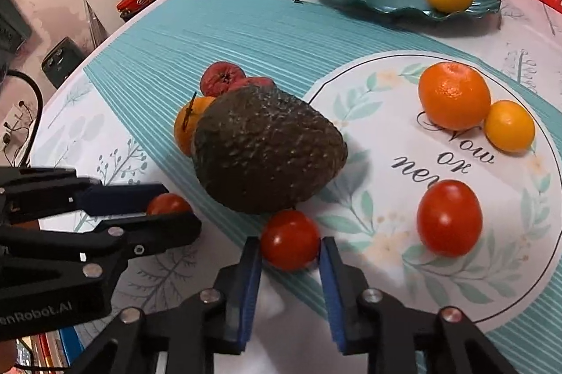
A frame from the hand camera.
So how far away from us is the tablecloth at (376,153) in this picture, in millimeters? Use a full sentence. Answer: From where the picture was taken, the tablecloth at (376,153) is about 151 millimeters away.
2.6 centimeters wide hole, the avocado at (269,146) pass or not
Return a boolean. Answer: False
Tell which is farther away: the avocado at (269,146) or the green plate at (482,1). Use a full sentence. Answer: When the avocado at (269,146) and the green plate at (482,1) are compared by camera distance, the farther is the green plate.
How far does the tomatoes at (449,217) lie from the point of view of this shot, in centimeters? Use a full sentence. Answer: In camera coordinates, the tomatoes at (449,217) has a depth of 10.1 centimeters.
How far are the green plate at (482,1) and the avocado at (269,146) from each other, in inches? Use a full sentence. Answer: Taking depth into account, the green plate at (482,1) and the avocado at (269,146) are 12.2 inches apart.
